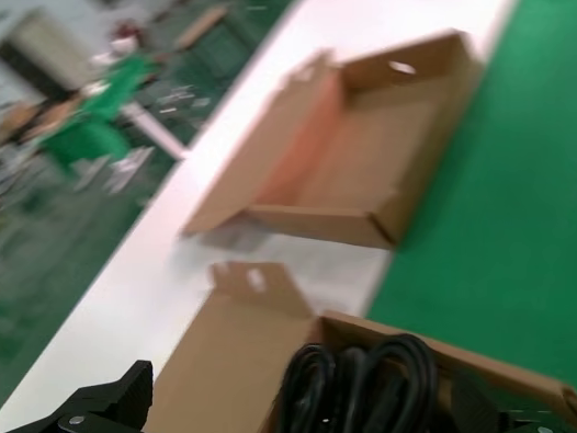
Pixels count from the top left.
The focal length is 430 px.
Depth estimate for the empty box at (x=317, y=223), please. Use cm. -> ~41.6cm
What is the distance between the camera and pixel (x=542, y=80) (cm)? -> ~40.2cm
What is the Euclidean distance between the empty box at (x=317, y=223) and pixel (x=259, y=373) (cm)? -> ~14.6cm
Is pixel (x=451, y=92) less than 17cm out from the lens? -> No
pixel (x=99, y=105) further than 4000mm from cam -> No
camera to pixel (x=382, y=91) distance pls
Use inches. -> ~21.6in
